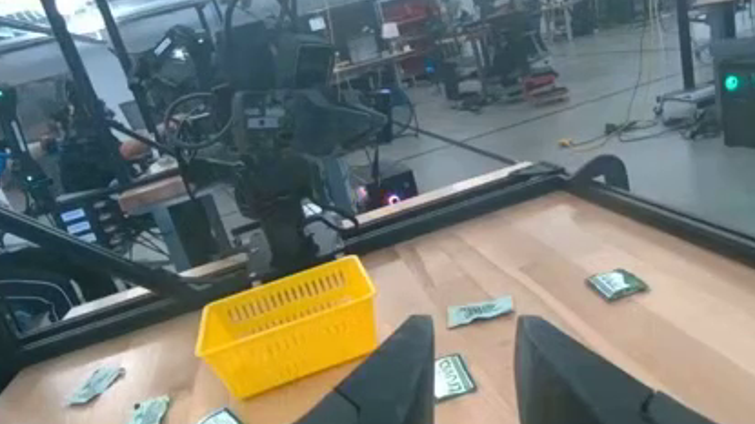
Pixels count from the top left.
Input: Horizontal alignment with the yellow bin at column 284, row 330 requires moving which way, left or right?
Output: left
Input: How much approach distance remains between the fingertips and the yellow bin at column 284, row 330? Give it in cm. Just the number.
Output: 32.8
